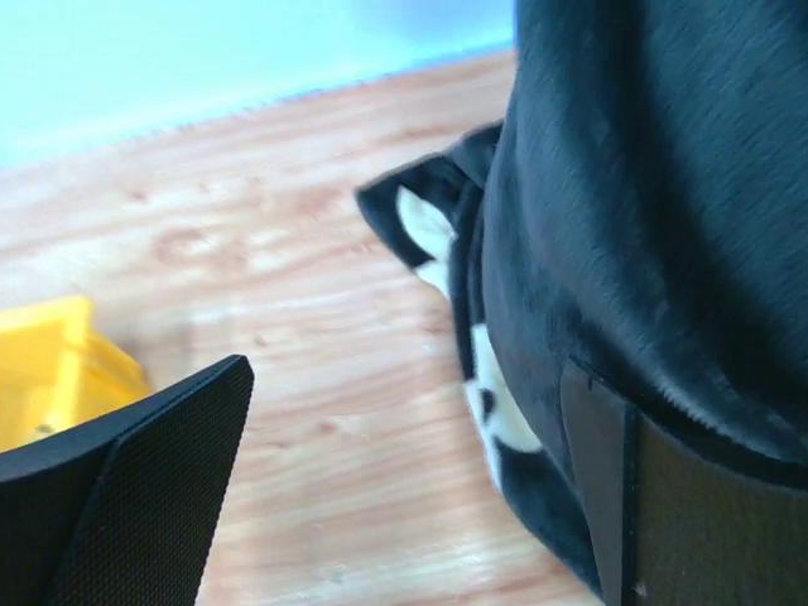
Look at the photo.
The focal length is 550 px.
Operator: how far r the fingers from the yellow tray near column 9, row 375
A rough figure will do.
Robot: The straight-line distance between the gripper tips and the yellow tray is 34cm.
